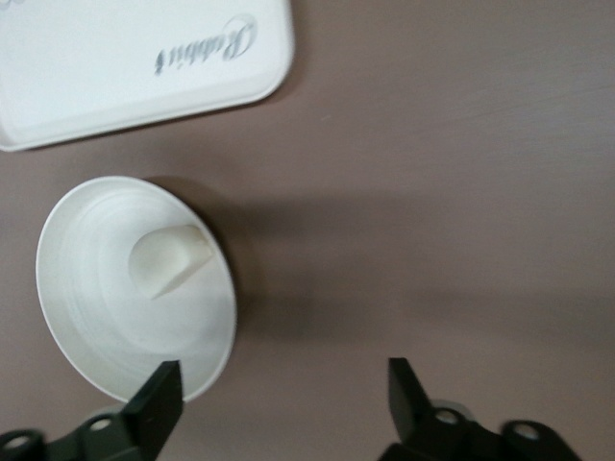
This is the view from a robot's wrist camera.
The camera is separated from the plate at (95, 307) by 33.6 centimetres.
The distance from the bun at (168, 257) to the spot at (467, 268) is 22.8 centimetres.
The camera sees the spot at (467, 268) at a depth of 25.3 centimetres.
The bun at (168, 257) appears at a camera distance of 30.1 centimetres.
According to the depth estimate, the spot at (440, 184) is 24.9 centimetres from the camera.
